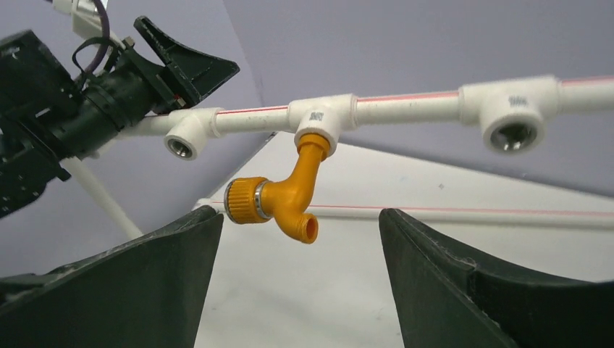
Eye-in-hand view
The spot at (38, 156) further away than the spot at (551, 69)?
nope
The spot at (273, 170) further away than the spot at (531, 159)?
yep
The spot at (67, 206) further away than the spot at (22, 19)?
yep
